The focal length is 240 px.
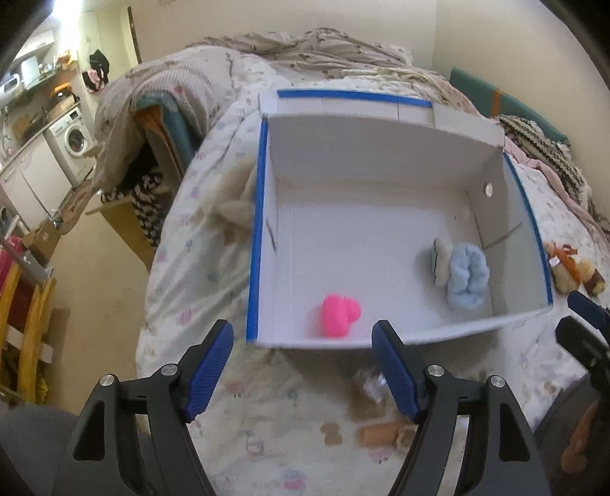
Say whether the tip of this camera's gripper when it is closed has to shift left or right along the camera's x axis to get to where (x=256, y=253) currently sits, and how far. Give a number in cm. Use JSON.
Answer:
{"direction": "left", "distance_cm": 3.4}

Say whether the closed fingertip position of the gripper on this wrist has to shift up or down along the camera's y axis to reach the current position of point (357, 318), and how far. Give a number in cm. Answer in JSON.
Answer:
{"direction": "down", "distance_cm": 3.1}

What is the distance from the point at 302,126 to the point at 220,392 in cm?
30.9

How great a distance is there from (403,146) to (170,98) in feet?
1.494

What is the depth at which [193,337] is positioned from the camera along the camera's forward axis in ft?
0.830

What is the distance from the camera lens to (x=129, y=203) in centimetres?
55.8

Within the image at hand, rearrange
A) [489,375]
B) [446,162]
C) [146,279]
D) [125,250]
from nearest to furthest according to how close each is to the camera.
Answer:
[489,375] < [446,162] < [146,279] < [125,250]

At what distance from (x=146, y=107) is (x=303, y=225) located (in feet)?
1.338

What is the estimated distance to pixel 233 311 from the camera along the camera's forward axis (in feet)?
0.900

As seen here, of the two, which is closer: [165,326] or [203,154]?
[165,326]

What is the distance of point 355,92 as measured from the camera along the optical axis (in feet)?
1.269

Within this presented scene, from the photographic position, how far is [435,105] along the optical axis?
37.7 centimetres

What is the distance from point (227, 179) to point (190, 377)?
1.004 ft

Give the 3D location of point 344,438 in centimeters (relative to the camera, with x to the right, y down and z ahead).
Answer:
(4.3, 18.5, 19.0)

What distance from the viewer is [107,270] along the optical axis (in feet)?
3.039

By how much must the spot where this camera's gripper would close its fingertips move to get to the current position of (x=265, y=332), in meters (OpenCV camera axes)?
(-0.031, 0.027, 0.062)

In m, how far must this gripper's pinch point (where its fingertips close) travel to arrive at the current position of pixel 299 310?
0.146

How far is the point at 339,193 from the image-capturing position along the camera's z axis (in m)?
0.327

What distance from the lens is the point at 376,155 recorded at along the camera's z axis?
27.6 centimetres

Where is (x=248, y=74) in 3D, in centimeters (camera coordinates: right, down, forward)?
(-21.3, -72.6, 69.6)

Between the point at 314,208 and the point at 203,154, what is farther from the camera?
the point at 203,154

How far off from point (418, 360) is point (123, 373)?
1.086 meters

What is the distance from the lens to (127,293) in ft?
2.808

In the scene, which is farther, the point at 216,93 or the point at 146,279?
the point at 146,279

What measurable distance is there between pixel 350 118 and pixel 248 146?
1.102ft

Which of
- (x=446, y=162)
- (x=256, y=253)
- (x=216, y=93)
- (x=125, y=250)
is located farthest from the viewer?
(x=125, y=250)

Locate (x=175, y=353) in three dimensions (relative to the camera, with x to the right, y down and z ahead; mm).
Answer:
(-153, 113, 238)
